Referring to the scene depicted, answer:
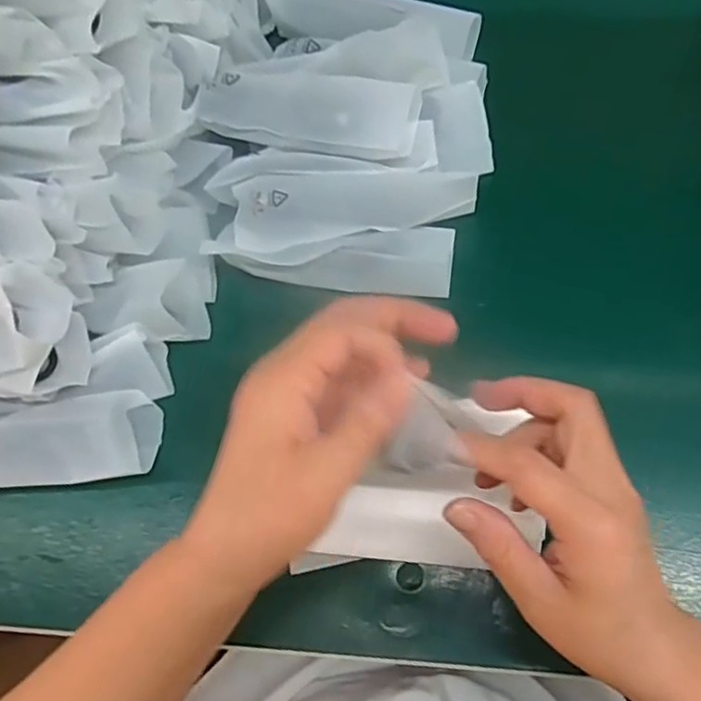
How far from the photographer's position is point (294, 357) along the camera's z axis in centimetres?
25.9

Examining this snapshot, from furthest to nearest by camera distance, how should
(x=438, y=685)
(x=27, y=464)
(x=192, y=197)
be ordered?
(x=192, y=197) → (x=27, y=464) → (x=438, y=685)

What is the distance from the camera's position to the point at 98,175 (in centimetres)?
39.9

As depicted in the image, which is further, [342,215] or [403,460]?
[342,215]

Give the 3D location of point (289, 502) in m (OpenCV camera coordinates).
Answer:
(-0.022, 0.059, 0.247)

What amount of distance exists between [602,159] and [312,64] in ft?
0.698

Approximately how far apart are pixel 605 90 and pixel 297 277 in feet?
0.892

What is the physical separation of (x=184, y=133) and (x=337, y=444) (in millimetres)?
288

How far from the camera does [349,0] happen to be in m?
0.464

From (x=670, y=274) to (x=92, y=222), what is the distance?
36.8 cm

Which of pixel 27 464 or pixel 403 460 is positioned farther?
pixel 27 464

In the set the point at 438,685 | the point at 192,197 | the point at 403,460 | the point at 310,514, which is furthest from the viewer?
the point at 192,197

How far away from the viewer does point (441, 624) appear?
1.135 ft

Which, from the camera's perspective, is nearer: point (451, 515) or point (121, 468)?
point (451, 515)

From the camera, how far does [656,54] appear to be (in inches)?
18.19

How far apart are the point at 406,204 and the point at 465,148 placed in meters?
0.062

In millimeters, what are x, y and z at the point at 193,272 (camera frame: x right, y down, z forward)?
(-96, -48, 418)

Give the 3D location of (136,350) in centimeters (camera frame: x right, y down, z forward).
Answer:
(-12.8, 0.2, 41.0)

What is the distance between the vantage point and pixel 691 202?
409 mm

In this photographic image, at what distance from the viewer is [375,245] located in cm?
41.2

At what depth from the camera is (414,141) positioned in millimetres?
425

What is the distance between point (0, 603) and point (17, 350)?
6.19 inches

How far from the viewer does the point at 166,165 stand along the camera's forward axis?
43.4cm
